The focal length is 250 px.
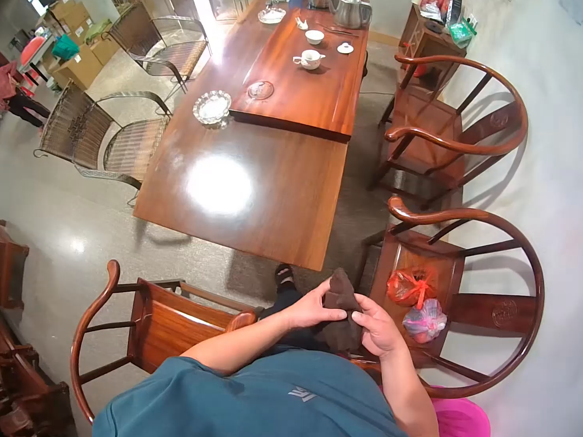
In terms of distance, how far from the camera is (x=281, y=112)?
0.808m

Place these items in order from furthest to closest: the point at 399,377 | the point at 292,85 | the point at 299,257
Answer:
the point at 292,85 > the point at 299,257 > the point at 399,377

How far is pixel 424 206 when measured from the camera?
1527mm

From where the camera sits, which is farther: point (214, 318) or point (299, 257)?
point (214, 318)

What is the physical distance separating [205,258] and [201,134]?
0.901 metres

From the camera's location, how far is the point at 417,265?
3.201ft

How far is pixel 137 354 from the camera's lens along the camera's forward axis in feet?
2.835

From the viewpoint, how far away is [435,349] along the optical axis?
0.895 meters

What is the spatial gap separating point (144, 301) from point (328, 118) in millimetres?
1138

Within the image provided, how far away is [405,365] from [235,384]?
0.324 meters

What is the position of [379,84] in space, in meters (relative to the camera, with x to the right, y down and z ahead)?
(0.815, -1.236, 1.897)

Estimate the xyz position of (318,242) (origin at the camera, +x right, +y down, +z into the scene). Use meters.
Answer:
(0.083, 0.074, 0.743)

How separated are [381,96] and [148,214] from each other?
2.047m

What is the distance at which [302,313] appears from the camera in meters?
0.449

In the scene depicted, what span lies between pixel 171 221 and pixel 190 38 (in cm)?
281.4

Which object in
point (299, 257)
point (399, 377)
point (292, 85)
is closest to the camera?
point (399, 377)

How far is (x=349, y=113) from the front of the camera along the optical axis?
793 millimetres

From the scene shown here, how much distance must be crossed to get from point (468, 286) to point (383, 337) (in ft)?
2.963

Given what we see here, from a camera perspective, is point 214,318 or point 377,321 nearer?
point 377,321

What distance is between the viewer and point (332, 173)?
0.787 meters

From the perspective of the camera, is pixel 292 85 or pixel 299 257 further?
pixel 292 85

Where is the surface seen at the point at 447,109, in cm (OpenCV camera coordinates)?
(103.5, -72.1, 125.0)

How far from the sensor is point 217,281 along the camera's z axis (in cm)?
145.0
